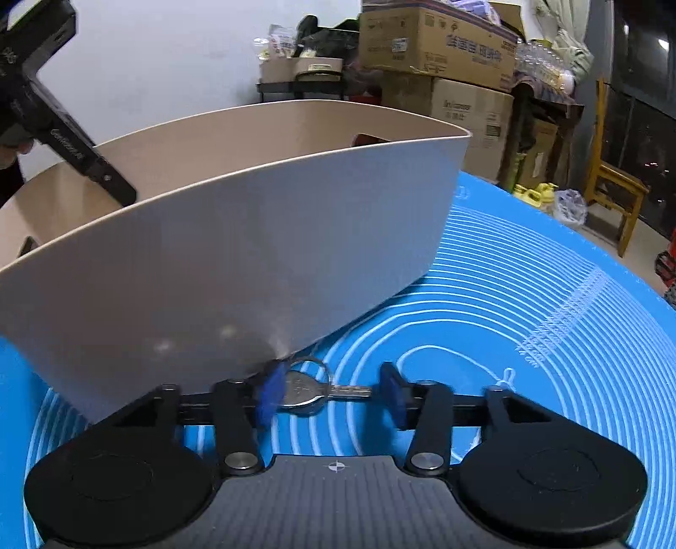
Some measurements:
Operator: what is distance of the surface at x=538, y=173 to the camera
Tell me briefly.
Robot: Somewhere near 123.3 centimetres.
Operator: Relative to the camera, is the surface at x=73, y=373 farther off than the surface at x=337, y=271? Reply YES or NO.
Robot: NO.
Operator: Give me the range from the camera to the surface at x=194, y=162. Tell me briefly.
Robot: 25.4 centimetres from the camera.
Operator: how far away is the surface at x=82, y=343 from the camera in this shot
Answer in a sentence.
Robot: The depth is 8.8 centimetres.
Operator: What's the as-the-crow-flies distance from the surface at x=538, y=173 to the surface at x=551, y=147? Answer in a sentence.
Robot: It comes to 17.0 centimetres.
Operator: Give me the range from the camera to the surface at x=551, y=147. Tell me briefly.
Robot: Approximately 116.7 centimetres.
